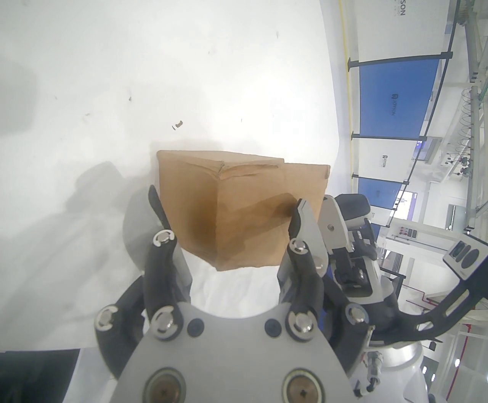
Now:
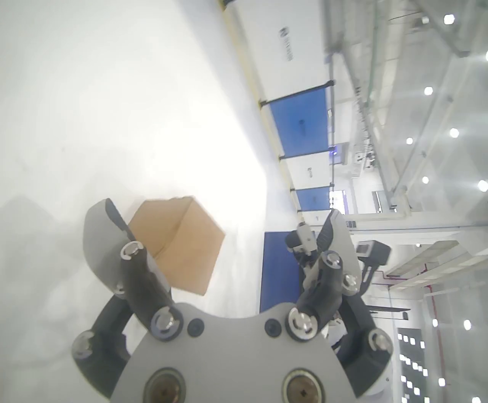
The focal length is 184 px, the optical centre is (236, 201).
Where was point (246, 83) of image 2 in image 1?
[338, 34]
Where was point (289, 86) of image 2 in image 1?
[392, 48]
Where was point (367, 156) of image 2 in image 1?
[460, 160]
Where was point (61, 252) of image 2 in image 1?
[56, 139]
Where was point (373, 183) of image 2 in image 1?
[455, 195]
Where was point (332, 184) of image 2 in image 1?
[406, 182]
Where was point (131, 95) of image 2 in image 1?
out of view
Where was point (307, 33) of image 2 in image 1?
out of view
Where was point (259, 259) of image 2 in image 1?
hidden
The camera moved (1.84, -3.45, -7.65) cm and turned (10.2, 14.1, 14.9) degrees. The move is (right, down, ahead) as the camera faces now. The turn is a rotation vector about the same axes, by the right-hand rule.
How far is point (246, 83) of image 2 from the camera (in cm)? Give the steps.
In image 1: (338, 34)
Lens distortion: too large to triangulate
Depth ≈ 263.1 cm
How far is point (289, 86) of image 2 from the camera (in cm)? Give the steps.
In image 1: (392, 48)
Lens distortion: too large to triangulate
Depth ≈ 273.9 cm
